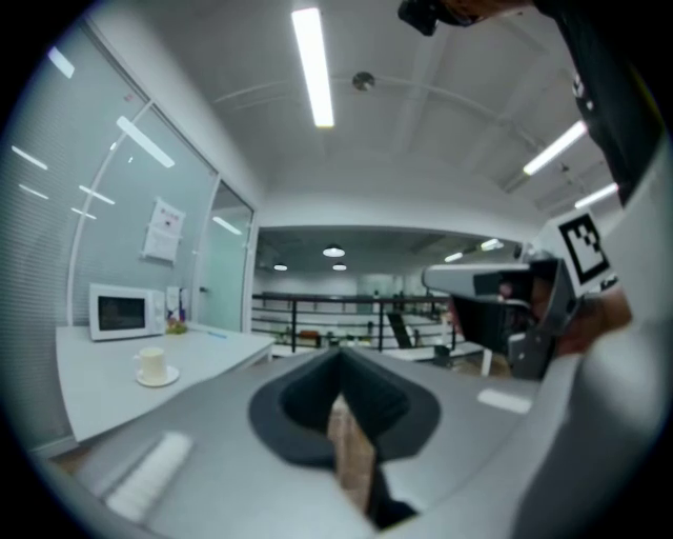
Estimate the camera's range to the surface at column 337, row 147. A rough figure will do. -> about 260 centimeters
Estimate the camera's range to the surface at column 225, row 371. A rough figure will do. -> about 46 centimeters
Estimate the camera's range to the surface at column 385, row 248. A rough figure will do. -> about 535 centimeters
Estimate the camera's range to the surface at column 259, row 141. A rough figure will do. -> about 203 centimeters
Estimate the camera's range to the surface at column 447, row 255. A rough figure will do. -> about 510 centimeters
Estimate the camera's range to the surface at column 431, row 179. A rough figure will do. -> about 251 centimeters
